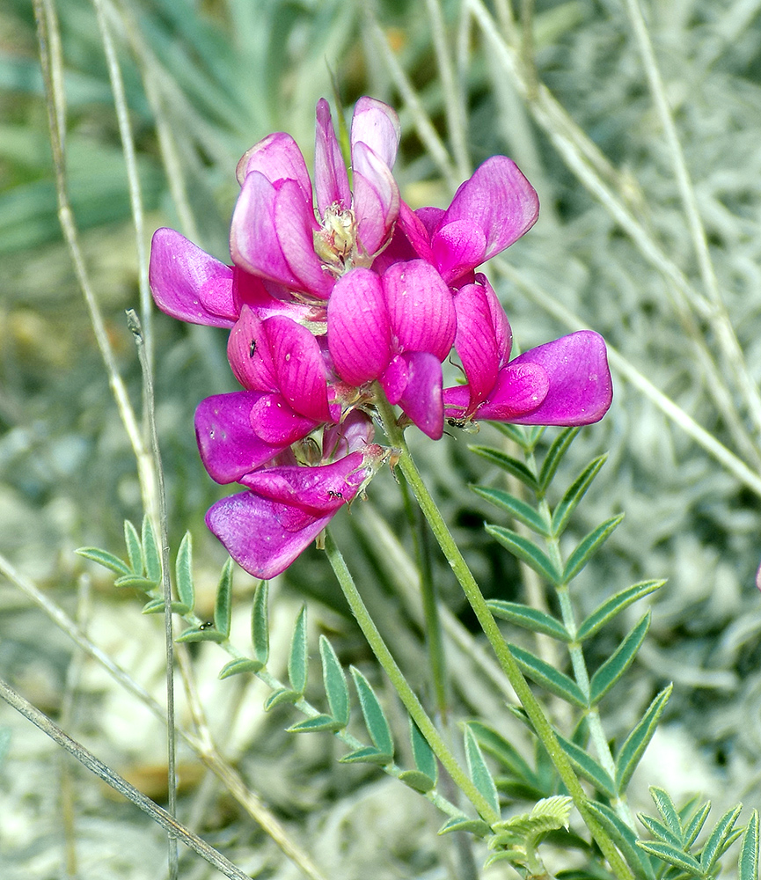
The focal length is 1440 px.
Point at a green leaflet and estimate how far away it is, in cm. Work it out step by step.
Position in the image: (639, 740)
Opposite edges: (616, 789), (669, 685)
Span in the image = √((669 - 616)² + (789 - 685)²) = 117 px
True span ≈ 1.2 cm
Distance = focal length × true span / span in the image = 1440 × 1.2 / 117 = 14.8 cm
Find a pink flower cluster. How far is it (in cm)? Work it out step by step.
Position in the image: (354, 326)
Opposite edges: (207, 520), (502, 157)
Span in the image = √((502 - 207)² + (520 - 157)²) = 468 px
True span ≈ 4.2 cm
Distance = focal length × true span / span in the image = 1440 × 4.2 / 468 = 12.9 cm
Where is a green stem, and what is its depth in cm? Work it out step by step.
Position in the image: (404, 685)
Opposite edges: (325, 542), (488, 822)
Span in the image = √((488 - 325)² + (822 - 542)²) = 324 px
True span ≈ 3.1 cm
Distance = focal length × true span / span in the image = 1440 × 3.1 / 324 = 13.8 cm
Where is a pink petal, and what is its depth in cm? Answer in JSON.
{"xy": [263, 531], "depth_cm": 13.1}
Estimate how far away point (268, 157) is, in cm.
13.0
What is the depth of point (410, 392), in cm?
12.2
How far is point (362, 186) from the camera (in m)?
0.12
